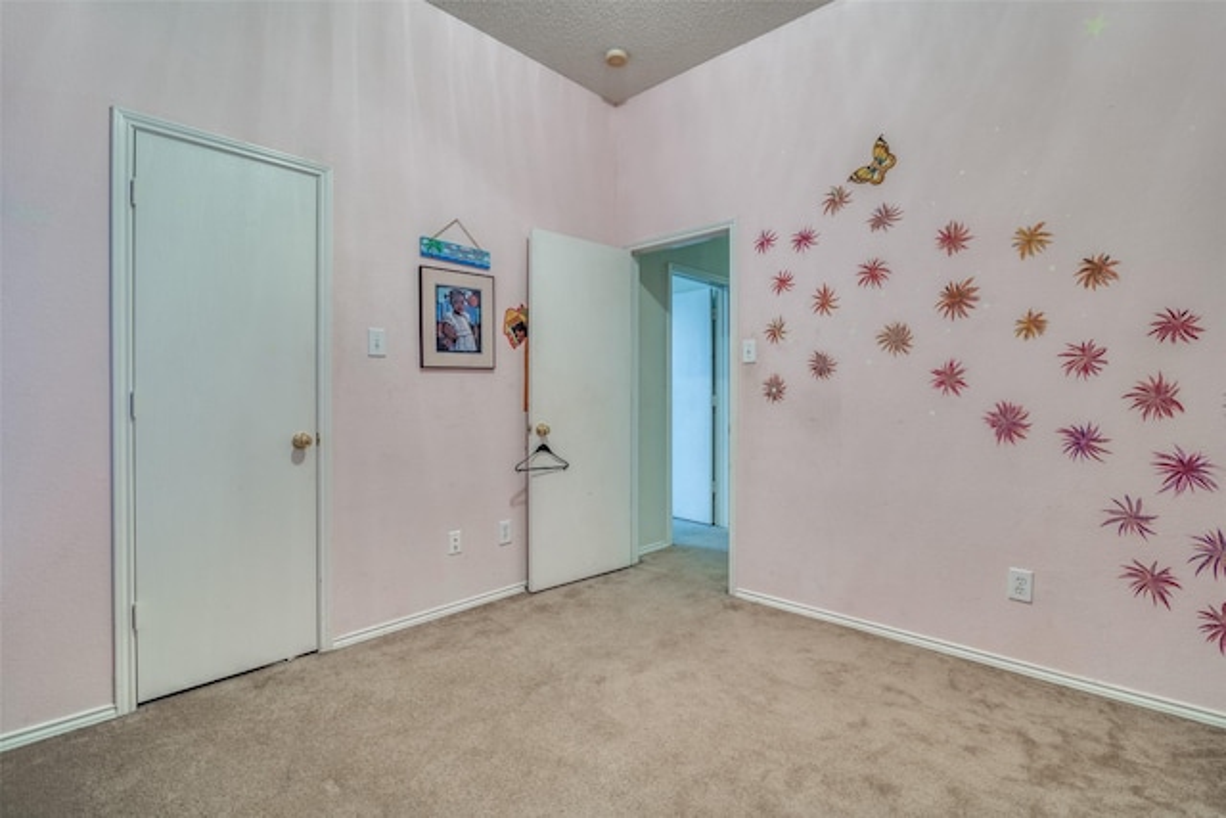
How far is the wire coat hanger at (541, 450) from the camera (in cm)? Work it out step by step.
Opposite edges: (515, 465), (570, 465)
Real span ≈ 29.3 cm
Apparent span = 570 - 515 = 55 px
Focal length ≈ 580 px
Distance from the camera = focal length · real span / apparent span = 580 · 29.3 / 55 = 309.0 cm
